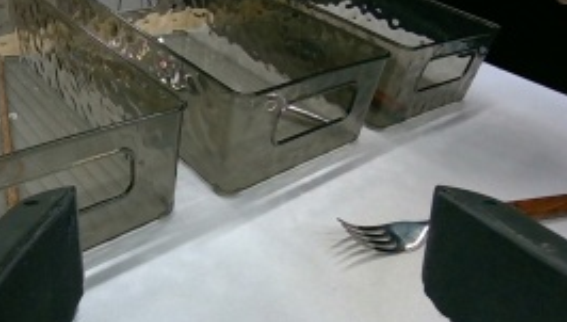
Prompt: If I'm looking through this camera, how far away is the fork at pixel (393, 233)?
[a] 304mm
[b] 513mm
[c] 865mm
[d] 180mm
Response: a

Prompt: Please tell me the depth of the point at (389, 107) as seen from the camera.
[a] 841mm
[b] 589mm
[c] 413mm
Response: c

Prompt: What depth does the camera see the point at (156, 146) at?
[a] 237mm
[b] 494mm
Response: a

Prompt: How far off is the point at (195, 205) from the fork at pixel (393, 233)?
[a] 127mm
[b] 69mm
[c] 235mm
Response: a

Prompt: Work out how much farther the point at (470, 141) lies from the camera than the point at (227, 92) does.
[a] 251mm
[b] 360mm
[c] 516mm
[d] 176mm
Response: d

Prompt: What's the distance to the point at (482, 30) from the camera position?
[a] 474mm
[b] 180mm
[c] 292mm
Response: a

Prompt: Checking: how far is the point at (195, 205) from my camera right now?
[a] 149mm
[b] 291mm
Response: b

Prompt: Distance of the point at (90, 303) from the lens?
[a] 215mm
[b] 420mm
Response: a

